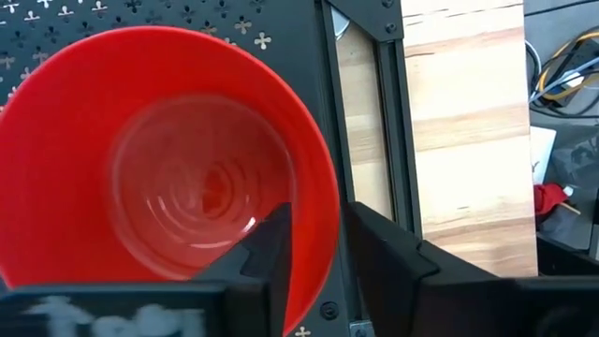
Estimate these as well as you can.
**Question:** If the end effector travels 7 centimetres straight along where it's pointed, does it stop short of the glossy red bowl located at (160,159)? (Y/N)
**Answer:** N

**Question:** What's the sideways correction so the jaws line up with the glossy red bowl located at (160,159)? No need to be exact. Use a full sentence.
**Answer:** In the left-right direction, the glossy red bowl located at (160,159) is displaced from the claw by 8 centimetres left.

